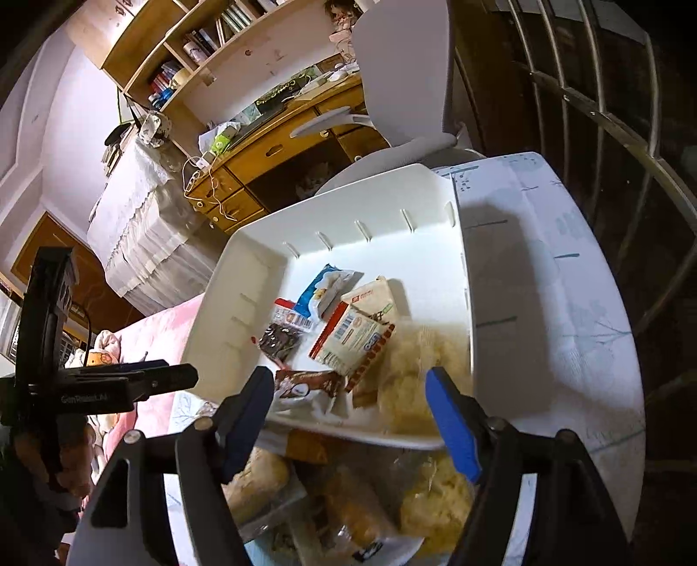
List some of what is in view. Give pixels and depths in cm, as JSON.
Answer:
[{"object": "white plastic bin", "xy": [244, 279], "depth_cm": 36.2}, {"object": "pale bread bag", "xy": [414, 366], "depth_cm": 19.4}, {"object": "barcode", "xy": [344, 326], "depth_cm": 25.3}]

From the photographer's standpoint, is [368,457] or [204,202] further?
[204,202]

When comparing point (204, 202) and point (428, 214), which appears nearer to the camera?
point (428, 214)

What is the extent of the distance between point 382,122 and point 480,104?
0.322 meters

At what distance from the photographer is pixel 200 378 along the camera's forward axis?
0.284m

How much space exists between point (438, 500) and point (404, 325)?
0.140 meters

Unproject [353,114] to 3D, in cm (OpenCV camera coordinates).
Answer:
(1.8, -63.6, 75.6)

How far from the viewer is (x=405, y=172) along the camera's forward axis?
0.242m

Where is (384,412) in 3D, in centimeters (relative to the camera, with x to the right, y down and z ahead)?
(2.6, 8.3, 18.5)

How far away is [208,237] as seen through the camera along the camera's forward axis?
138.7 centimetres

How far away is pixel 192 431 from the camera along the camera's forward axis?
0.225ft

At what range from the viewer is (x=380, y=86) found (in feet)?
1.785

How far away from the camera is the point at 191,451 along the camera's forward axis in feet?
0.198

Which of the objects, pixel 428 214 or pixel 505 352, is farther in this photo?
pixel 428 214

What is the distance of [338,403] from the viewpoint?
23.2 centimetres

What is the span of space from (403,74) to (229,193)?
3.379ft

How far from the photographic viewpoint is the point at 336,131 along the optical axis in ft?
3.028

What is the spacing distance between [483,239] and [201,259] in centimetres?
150.7
